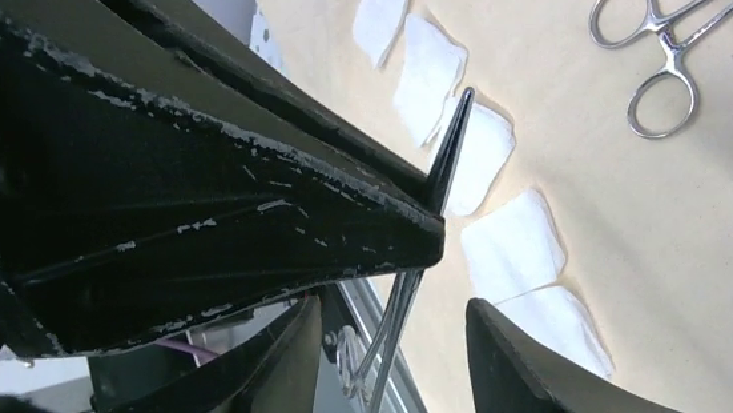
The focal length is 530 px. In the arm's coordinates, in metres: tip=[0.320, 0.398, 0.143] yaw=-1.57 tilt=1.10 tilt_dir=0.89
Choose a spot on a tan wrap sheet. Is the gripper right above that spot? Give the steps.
Tan wrap sheet: pixel (687, 229)
Spot straight below the gripper: (648, 243)
Offset right in the image ≈ 0.015 m
Offset up in the image ≈ 0.009 m
Image right, in the arm's axes = (cos(yaw), sin(yaw)) = (cos(-1.57), sin(-1.57)) = (0.001, -1.000)
Image up, in the arm's axes = (-sin(yaw), cos(yaw)) = (1.000, 0.001)
Move = offset right × image right + offset up × image up = 0.015 × (0.001, -1.000) + 0.009 × (1.000, 0.001) = (0.009, -0.015) m
Target = tip + move = (0.320, 0.398) + (0.009, -0.015) = (0.329, 0.383) m
Distance to move = √(0.009² + (-0.015)²) = 0.017 m
Lined up (within 0.02 m)? 0.017 < 0.02, so yes
